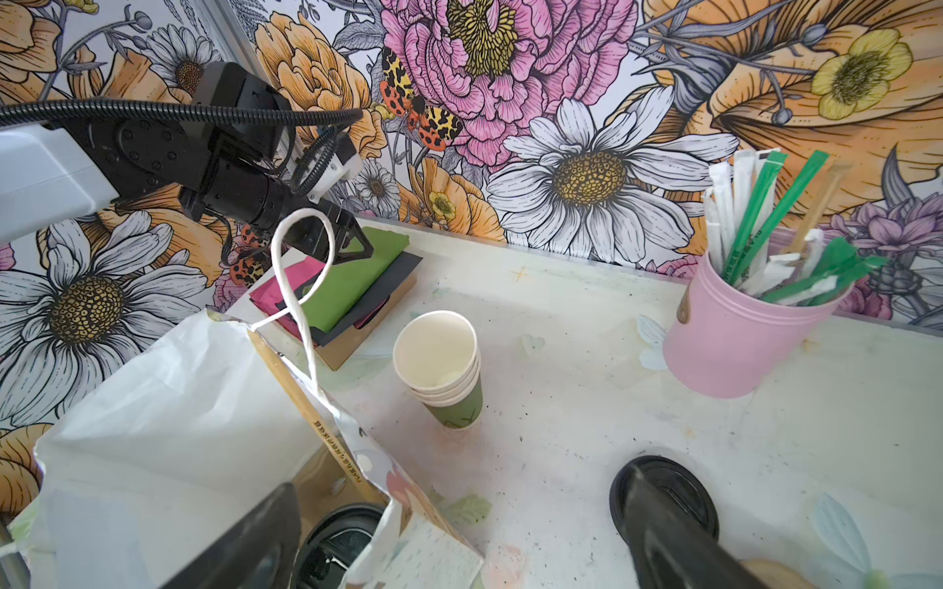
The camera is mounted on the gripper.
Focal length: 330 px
Pick up or down. In the frame, which way is the takeout coffee near 339,540 from the paper bag near 178,408?
[A] down
[B] up
[A] down
As the image shows it, is the loose black lid near 685,486 left or right of the takeout coffee near 339,540?
[A] left
[B] right
[B] right
Going sideways, which direction moves the gripper toward the pink bucket near 734,341: right or left?
[A] right
[B] left
[A] right
Which way across the photo must the loose black lid near 685,486 be dragged so that it reaches the paper bag near 178,408? Pick right or left.
[A] right
[B] left
[B] left
To reach the loose black lid near 685,486, which vertical direction in the picture must the pink bucket near 734,341 travel?
[A] down
[B] up
[A] down
